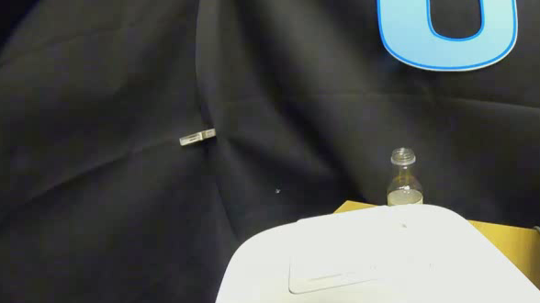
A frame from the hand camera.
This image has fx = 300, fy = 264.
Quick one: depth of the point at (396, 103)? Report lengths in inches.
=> 22 inches, roughly.
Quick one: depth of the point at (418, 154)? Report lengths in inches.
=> 22 inches, roughly.
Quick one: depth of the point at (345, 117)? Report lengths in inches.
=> 25 inches, roughly.
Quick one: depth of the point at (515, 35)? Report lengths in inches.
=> 14 inches, roughly.
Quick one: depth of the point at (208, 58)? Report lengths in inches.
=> 32 inches, roughly.
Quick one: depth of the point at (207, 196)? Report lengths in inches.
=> 34 inches, roughly.
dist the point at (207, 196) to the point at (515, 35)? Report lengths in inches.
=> 34 inches
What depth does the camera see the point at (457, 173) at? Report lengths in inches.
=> Depth: 20 inches.
